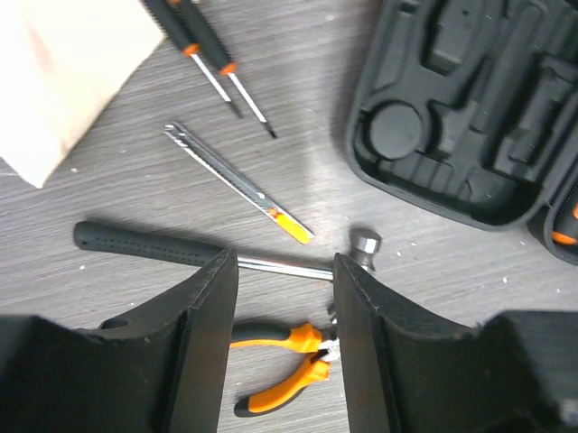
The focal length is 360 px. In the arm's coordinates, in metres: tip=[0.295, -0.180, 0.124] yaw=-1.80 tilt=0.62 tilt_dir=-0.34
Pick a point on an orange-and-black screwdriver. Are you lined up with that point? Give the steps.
Orange-and-black screwdriver: at (181, 35)
Going straight down, the gripper lands at: (274, 202)
Offset right in the picture ≈ -0.054 m
Offset up in the picture ≈ 0.103 m
Picture right, in the arm's axes = (cos(yaw), sin(yaw)) = (cos(-1.80), sin(-1.80)) = (-0.227, -0.974)
Picture up, in the arm's axes = (-sin(yaw), cos(yaw)) = (0.974, -0.227)
Move = offset right × picture right + offset up × picture up = -0.054 × (-0.227, -0.974) + 0.103 × (0.974, -0.227) = (0.113, 0.029) m
Target = tip + move = (0.295, -0.180) + (0.113, 0.029) = (0.408, -0.151) m
Distance to move = √(0.113² + 0.029²) = 0.117 m
Lined up (within 0.02 m)? 0.117 ≥ 0.02, so no
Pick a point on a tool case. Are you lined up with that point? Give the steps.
Tool case: at (462, 126)
Going straight down, the gripper lands at: (274, 202)
Offset right in the picture ≈ 0.120 m
Offset up in the picture ≈ 0.054 m
Picture right, in the arm's axes = (cos(yaw), sin(yaw)) = (cos(-1.80), sin(-1.80)) = (-0.227, -0.974)
Picture up, in the arm's axes = (-sin(yaw), cos(yaw)) = (0.974, -0.227)
Move = offset right × picture right + offset up × picture up = 0.120 × (-0.227, -0.974) + 0.054 × (0.974, -0.227) = (0.025, -0.129) m
Target = tip + move = (0.295, -0.180) + (0.025, -0.129) = (0.320, -0.309) m
Distance to move = √(0.025² + (-0.129)²) = 0.131 m
Lined up (within 0.02 m)? 0.131 ≥ 0.02, so no
